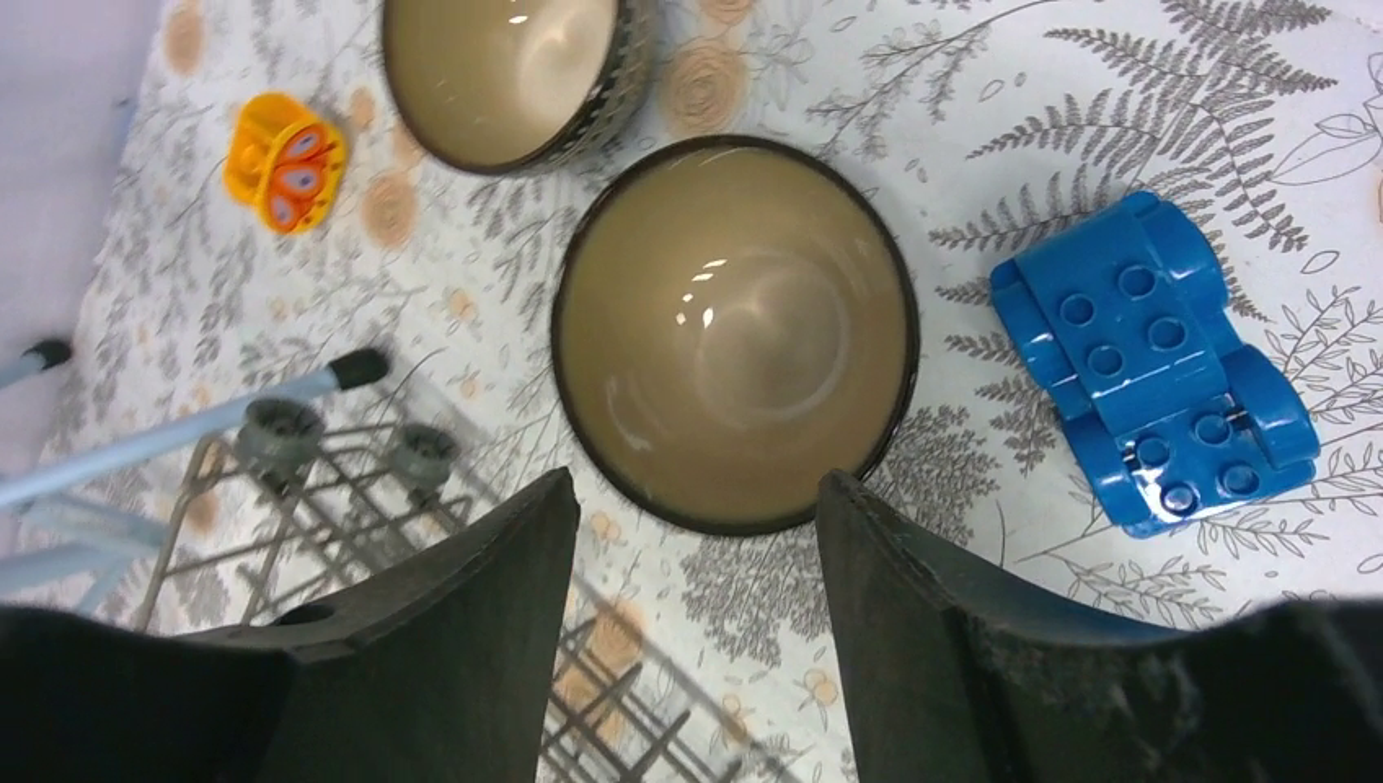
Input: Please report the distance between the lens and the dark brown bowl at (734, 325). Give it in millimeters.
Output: about 274 millimeters
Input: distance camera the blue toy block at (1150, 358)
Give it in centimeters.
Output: about 19.3 centimeters
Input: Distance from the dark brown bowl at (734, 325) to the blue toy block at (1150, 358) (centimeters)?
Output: about 13.8 centimeters
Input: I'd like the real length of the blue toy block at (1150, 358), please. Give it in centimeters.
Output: about 9.3 centimeters
